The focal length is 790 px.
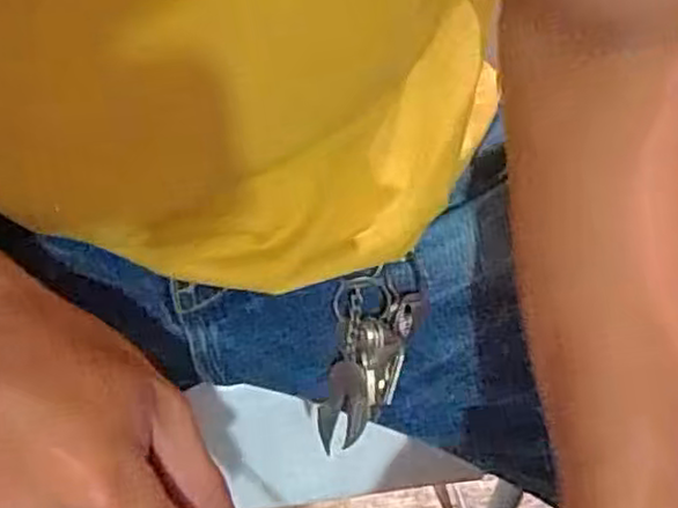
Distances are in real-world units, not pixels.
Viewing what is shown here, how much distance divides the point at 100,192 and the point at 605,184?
0.189 meters

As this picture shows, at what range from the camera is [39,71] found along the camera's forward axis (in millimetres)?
248

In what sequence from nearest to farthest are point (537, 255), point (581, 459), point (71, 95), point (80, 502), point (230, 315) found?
1. point (80, 502)
2. point (71, 95)
3. point (581, 459)
4. point (537, 255)
5. point (230, 315)

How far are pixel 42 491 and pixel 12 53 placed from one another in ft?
0.435

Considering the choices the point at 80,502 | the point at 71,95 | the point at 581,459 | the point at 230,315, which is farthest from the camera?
the point at 230,315

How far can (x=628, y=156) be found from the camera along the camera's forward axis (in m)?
0.294

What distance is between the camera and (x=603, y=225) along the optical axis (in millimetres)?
296

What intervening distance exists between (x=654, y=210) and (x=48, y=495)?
0.748 ft

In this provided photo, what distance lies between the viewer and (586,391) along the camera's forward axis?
0.286 m

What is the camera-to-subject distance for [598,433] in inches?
11.01

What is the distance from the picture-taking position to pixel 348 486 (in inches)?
18.32

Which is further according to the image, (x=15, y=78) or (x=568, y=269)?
(x=568, y=269)

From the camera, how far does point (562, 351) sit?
29.4cm

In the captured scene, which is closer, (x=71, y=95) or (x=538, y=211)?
(x=71, y=95)

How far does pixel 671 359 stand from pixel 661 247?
41 millimetres

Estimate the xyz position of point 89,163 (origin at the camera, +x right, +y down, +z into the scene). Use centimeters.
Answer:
(-8.8, -3.2, 27.8)

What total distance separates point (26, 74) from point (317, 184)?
131 mm

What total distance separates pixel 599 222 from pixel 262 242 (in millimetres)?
139

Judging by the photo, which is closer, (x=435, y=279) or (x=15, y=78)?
(x=15, y=78)

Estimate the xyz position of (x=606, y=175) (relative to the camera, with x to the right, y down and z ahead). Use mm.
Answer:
(102, -30, 297)

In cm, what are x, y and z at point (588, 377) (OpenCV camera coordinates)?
(9.1, 4.5, 28.6)

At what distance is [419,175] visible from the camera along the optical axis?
0.361m

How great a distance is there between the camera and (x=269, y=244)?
341 mm
